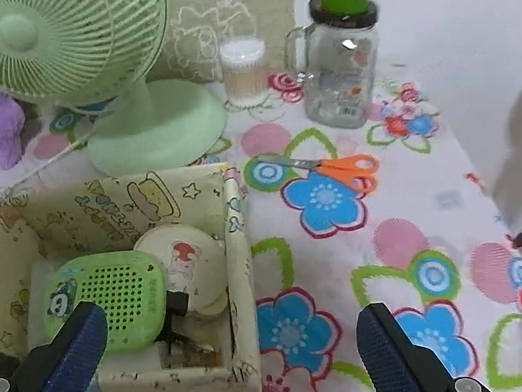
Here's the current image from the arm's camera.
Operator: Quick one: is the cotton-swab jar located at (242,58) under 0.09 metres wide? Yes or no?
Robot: Yes.
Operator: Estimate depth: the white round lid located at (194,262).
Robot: 0.284 metres.
